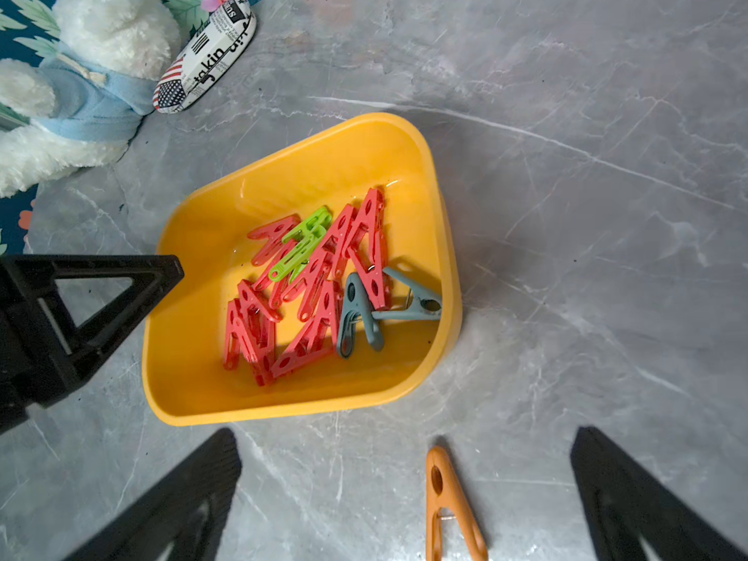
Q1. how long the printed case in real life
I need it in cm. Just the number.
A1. 16

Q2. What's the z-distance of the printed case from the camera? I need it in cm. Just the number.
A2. 40

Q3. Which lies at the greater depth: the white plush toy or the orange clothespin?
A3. white plush toy

